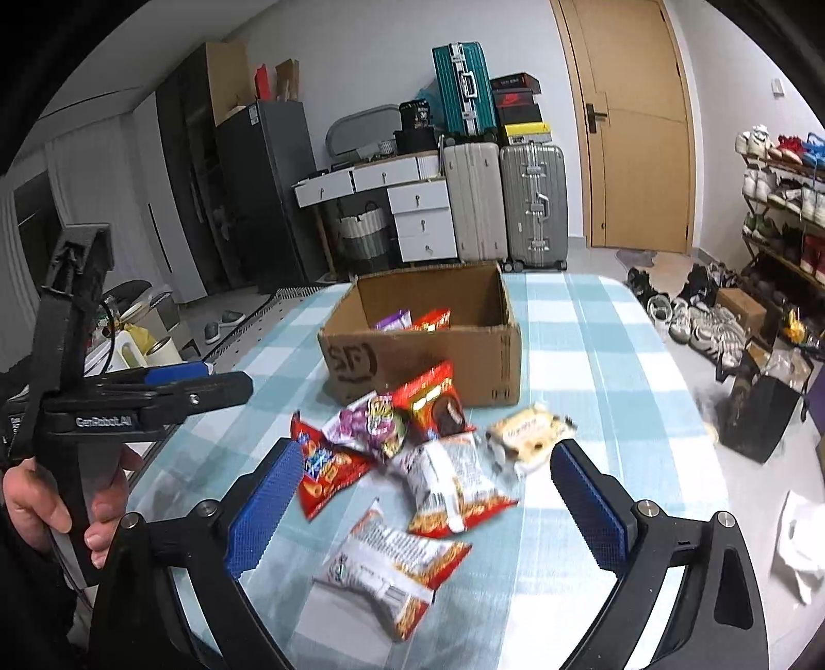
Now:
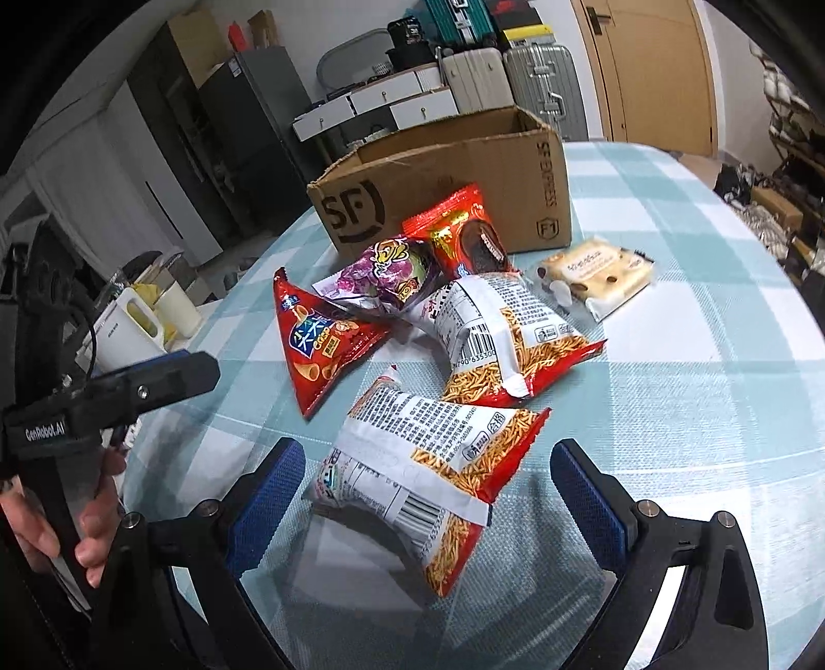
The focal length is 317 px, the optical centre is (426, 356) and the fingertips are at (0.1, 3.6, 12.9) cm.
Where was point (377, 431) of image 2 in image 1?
[371, 549]
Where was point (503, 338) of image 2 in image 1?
[451, 496]
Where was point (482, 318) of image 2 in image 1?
[439, 483]
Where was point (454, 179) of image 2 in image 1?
[433, 355]
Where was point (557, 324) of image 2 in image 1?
[487, 488]
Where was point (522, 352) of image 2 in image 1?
[462, 504]
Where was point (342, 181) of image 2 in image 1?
[346, 338]
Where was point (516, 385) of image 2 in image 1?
[456, 523]
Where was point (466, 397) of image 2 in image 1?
[424, 529]
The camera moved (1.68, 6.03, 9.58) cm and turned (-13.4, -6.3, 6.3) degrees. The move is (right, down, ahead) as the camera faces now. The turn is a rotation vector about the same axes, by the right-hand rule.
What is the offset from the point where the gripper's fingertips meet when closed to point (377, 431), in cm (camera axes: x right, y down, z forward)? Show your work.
Match in image 1: (371, 549)
Lens distortion: too large to triangulate
Depth by eye ≈ 12.9 cm
Right of the camera = (x - centre x) × depth / focal length = (377 - 426) × 12.9 / 317 = -2.0 cm
Down from the camera = (y - centre y) × depth / focal length = (431 - 356) × 12.9 / 317 = 3.1 cm
Offset = (right, down, depth) - fingertips = (-2.0, 3.1, 12.9) - (0.1, 3.6, 12.9) = (-2.1, -0.5, 0.0) cm
Would closing now pinch that exact spot? maybe
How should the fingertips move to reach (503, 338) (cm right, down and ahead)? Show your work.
Match in image 1: (451, 496)
Lens distortion: too large to triangulate
Depth by eye ≈ 15.6 cm
Right of the camera = (x - centre x) × depth / focal length = (503 - 426) × 15.6 / 317 = 3.8 cm
Down from the camera = (y - centre y) × depth / focal length = (338 - 356) × 15.6 / 317 = -0.9 cm
Offset = (right, down, depth) - fingertips = (3.8, -0.9, 15.6) - (0.1, 3.6, 12.9) = (3.7, -4.5, 2.7) cm
Would closing now pinch that exact spot? no
